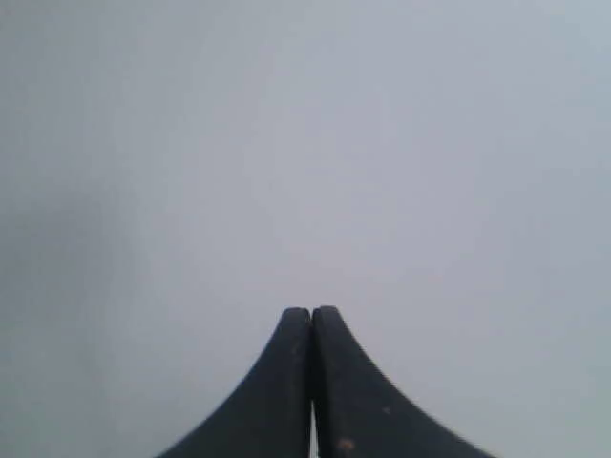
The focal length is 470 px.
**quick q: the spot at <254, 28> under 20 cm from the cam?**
no

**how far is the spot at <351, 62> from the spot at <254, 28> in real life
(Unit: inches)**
3.4 in

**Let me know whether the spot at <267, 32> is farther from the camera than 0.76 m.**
no

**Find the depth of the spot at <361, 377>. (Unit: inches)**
3.3 in

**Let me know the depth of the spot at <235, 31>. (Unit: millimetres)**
394 mm

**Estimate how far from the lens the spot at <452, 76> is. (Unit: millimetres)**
395 mm

